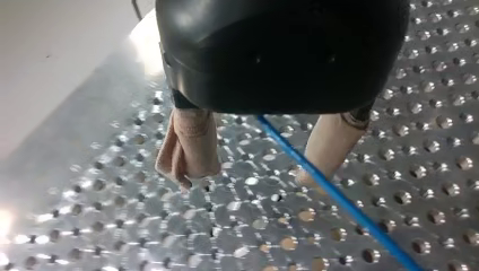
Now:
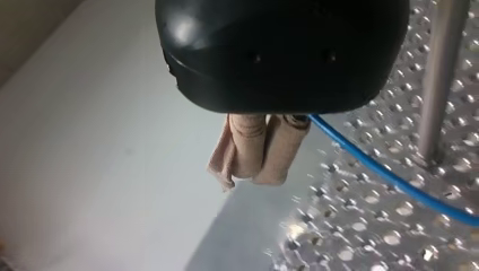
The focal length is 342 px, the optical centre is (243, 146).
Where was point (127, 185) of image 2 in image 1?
[40, 90]
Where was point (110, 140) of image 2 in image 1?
[28, 39]
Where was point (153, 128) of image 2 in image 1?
[78, 36]
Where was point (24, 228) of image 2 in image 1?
out of view
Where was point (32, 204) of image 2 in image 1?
out of view
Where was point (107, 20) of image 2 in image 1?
out of view
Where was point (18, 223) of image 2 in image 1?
out of view
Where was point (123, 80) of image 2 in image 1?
out of view
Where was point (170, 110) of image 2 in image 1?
[100, 20]
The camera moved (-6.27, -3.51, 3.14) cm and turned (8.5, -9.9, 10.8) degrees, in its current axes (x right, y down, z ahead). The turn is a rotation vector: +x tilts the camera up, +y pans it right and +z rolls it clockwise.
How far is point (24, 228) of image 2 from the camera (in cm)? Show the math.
Same point in image 1: out of view, so can't triangulate
Estimated depth ≈ 127.8 cm
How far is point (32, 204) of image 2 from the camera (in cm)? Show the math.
Same point in image 1: out of view, so can't triangulate
Estimated depth ≈ 133.6 cm
